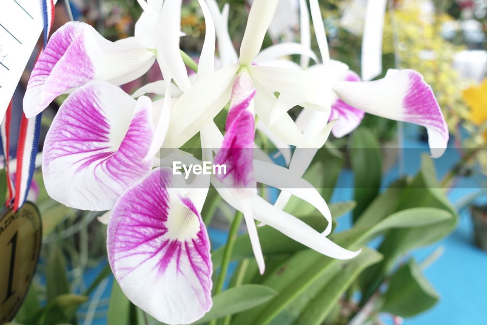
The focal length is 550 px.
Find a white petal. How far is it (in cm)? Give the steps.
Location: (160, 251)
Endpoints: (140, 182), (182, 323)
Span in pixels = √((182 - 140)² + (323 - 182)²) = 147 px
Physical span ≈ 5.0 cm
Depth = focal length · physical span / span in pixels = 550 · 5.0 / 147 = 18.7 cm
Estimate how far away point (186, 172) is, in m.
0.20
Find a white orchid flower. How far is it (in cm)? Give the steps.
Location: (100, 145)
Endpoints: (55, 198), (142, 96)
Span in pixels = √((142 - 55)² + (198 - 96)²) = 134 px
Physical span ≈ 4.6 cm
Depth = focal length · physical span / span in pixels = 550 · 4.6 / 134 = 18.9 cm
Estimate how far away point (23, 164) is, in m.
0.23
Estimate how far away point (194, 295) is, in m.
0.19
